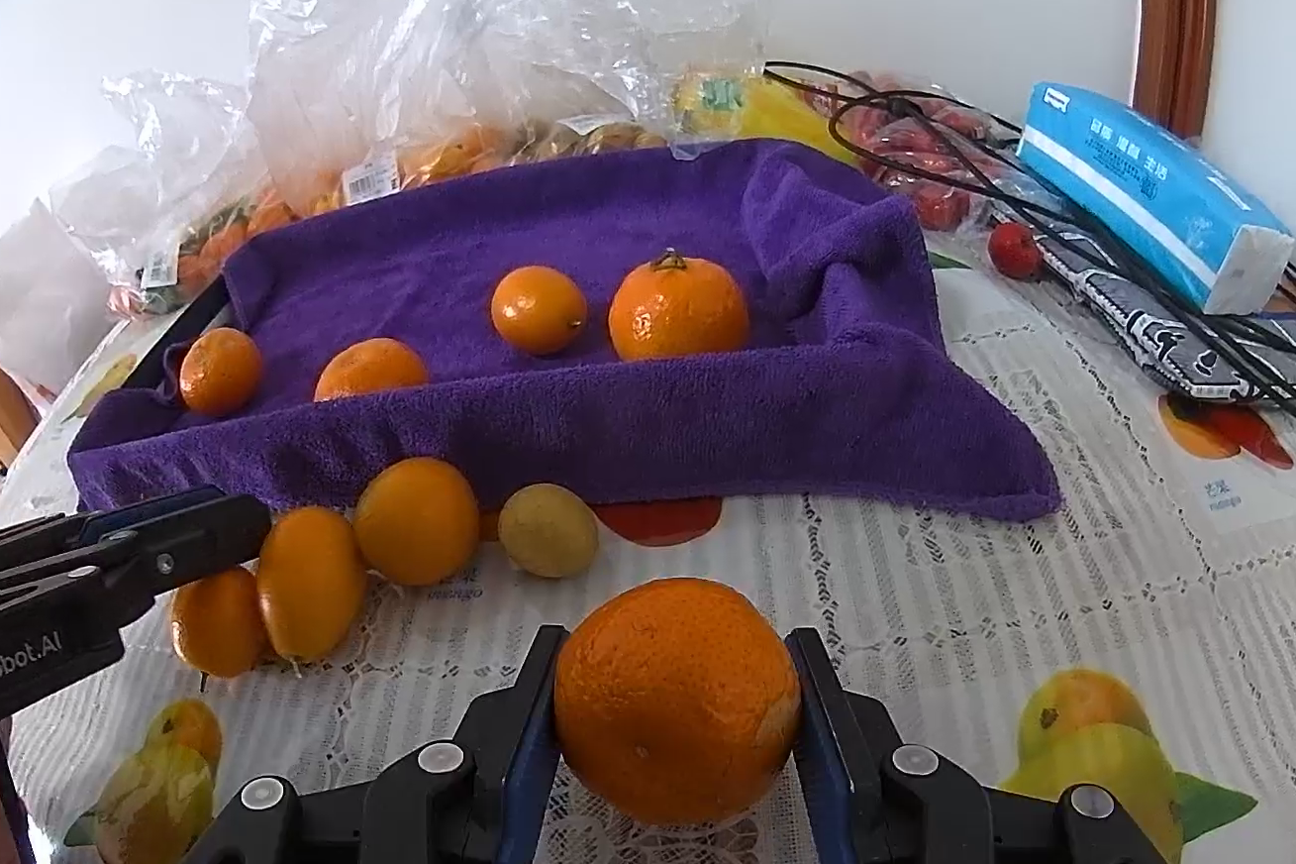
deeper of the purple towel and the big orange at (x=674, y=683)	The purple towel
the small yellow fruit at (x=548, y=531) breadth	2.5 cm
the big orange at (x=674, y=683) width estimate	3.9 cm
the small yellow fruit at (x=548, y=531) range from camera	14.8 cm
